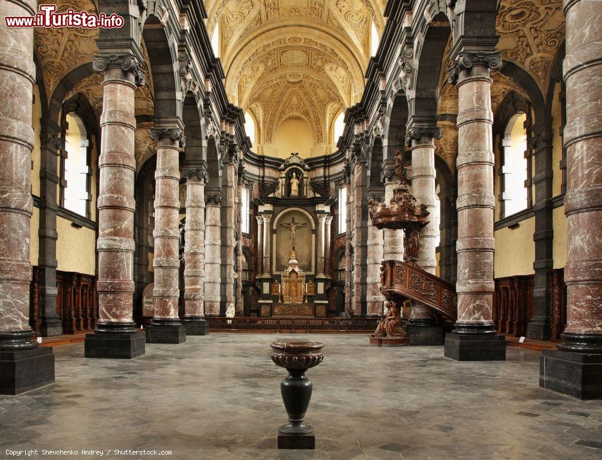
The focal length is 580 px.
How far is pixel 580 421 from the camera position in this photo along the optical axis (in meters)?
6.00

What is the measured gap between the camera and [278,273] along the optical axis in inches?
1537

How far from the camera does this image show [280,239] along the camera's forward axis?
131ft

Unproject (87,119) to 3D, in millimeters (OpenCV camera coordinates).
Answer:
(-8984, -4638, 24359)

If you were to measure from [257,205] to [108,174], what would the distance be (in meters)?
27.7

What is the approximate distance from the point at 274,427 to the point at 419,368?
5.44 meters

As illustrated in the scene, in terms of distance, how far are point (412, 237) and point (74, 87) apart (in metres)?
13.2

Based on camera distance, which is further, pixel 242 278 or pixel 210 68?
pixel 242 278

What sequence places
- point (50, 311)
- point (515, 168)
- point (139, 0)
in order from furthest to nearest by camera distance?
point (515, 168) → point (50, 311) → point (139, 0)

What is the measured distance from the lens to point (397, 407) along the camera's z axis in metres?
6.75

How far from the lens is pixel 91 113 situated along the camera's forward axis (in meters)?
24.5

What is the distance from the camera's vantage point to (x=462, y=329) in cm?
1175

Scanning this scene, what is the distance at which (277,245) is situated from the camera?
39.8m

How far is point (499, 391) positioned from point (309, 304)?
28.6m

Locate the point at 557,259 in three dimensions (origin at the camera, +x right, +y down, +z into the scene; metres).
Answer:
(8.27, 0.95, 18.69)

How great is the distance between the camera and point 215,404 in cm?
689

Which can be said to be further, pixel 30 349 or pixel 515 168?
pixel 515 168

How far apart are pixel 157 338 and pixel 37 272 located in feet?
18.4

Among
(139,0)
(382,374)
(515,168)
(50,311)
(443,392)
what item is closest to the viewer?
(443,392)

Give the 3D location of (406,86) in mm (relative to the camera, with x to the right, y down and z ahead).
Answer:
(3194, -4356, 17594)

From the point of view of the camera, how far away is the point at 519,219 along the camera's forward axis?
72.2ft

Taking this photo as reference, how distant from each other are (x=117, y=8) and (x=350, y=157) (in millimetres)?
19926

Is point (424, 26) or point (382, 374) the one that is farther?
point (424, 26)
